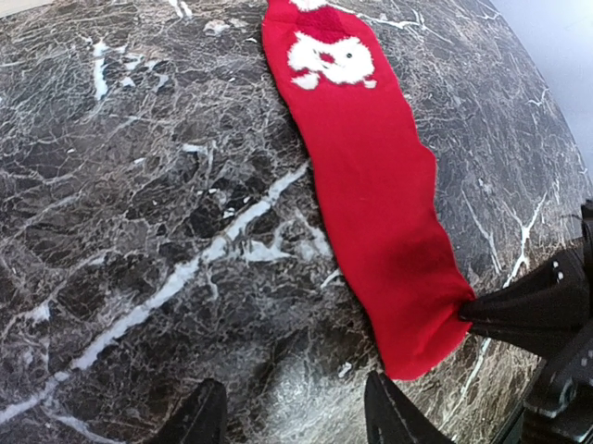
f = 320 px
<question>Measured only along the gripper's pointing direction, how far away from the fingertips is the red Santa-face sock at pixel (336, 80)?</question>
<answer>roughly 13cm</answer>
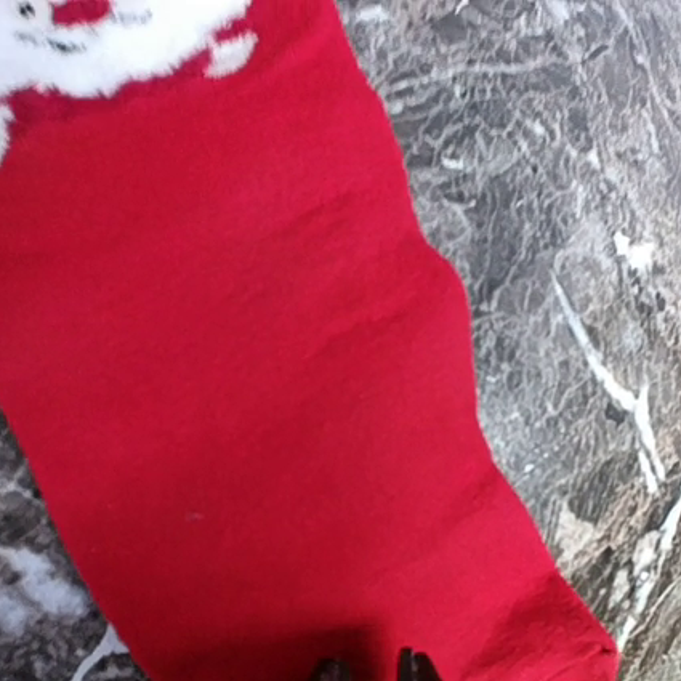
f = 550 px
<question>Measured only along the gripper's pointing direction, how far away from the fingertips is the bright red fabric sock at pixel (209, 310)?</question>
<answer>roughly 2cm</answer>
